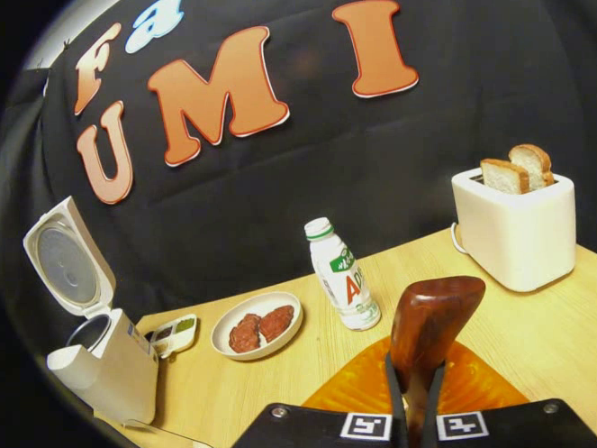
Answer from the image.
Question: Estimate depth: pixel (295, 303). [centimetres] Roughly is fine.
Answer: 51 centimetres

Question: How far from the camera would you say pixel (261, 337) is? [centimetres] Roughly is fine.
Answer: 47 centimetres

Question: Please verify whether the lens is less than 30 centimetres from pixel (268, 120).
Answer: nope

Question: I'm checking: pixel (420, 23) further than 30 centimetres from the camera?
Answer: yep

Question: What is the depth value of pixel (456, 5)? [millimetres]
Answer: 442 millimetres

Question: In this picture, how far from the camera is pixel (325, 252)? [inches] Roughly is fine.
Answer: 14 inches

